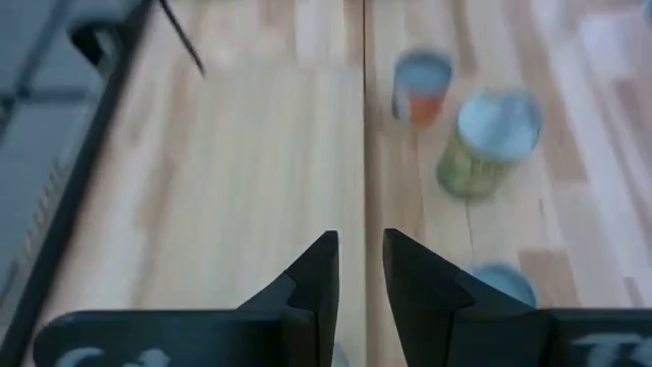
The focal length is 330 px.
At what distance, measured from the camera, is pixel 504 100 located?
0.945 feet

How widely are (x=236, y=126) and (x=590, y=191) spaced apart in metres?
0.391

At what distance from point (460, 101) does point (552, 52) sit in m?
0.147

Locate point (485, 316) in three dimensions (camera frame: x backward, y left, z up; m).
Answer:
(-0.051, -0.024, -0.020)

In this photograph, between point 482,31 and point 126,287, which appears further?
point 482,31

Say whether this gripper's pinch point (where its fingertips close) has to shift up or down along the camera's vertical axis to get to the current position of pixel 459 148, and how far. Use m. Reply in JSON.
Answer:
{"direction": "up", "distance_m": 0.053}

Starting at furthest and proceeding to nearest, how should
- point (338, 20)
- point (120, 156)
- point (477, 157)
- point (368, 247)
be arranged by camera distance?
1. point (338, 20)
2. point (120, 156)
3. point (368, 247)
4. point (477, 157)

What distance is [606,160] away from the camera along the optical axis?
1.179ft

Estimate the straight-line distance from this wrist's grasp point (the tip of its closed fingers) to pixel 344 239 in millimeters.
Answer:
203

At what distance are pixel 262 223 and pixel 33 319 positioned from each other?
0.844ft

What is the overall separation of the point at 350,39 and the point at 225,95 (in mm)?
200

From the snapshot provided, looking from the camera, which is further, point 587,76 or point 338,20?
point 338,20

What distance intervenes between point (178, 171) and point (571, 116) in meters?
0.473

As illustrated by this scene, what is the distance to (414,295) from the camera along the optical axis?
0.077m

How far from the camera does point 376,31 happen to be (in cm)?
47.1

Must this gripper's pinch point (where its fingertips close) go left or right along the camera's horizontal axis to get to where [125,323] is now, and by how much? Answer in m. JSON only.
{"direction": "left", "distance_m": 0.032}

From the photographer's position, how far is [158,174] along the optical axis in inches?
15.81

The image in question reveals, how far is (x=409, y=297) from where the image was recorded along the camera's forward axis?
0.080 metres

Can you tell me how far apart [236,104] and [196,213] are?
134 mm

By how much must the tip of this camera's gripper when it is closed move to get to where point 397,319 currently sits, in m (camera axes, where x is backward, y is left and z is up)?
(0.020, -0.009, -0.017)

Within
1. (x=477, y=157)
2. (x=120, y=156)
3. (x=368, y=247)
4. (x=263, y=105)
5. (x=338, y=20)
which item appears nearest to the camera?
(x=477, y=157)

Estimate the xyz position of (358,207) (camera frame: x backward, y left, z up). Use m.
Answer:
(-0.320, -0.028, -0.020)

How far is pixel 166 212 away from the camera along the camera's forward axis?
1.245ft

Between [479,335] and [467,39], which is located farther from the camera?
[467,39]

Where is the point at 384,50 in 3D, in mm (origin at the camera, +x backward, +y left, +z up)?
(-455, -76, 188)

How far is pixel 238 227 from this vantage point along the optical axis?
0.346 metres

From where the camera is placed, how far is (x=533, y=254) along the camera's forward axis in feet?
1.070
